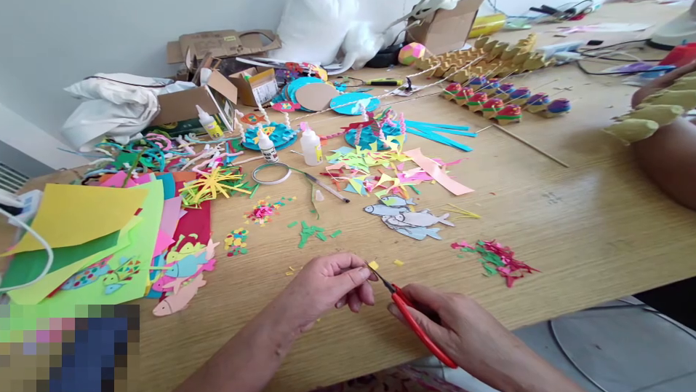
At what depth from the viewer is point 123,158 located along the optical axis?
43.4cm

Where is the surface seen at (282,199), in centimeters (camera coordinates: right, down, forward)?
(-12.9, 1.0, 43.3)

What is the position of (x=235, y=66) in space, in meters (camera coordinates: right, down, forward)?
(-0.428, -0.664, 0.751)

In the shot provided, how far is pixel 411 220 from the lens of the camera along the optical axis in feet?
1.322

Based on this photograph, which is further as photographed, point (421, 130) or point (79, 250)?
point (421, 130)

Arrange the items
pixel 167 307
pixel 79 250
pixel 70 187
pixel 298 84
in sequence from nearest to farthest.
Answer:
pixel 167 307 < pixel 79 250 < pixel 70 187 < pixel 298 84

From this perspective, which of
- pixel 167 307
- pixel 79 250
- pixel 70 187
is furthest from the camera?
pixel 70 187

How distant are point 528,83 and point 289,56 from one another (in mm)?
780

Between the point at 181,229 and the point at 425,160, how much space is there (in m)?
0.512

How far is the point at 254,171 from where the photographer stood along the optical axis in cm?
48.6

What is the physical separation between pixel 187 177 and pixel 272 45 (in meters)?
0.707

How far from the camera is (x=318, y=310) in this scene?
22.3cm

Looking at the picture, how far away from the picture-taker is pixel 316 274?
0.792 ft

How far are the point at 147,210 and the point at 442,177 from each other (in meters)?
0.593

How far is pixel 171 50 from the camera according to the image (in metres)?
0.650

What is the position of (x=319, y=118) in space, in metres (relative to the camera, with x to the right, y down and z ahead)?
(-0.084, -0.306, 0.650)

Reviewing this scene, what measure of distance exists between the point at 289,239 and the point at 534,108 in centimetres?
70.1

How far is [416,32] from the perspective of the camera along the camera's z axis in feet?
2.894

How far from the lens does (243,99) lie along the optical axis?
29.09 inches

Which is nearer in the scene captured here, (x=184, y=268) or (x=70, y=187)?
(x=184, y=268)

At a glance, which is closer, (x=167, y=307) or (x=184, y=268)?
(x=167, y=307)

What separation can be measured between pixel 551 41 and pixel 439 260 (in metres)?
1.234

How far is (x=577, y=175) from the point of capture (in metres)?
0.484
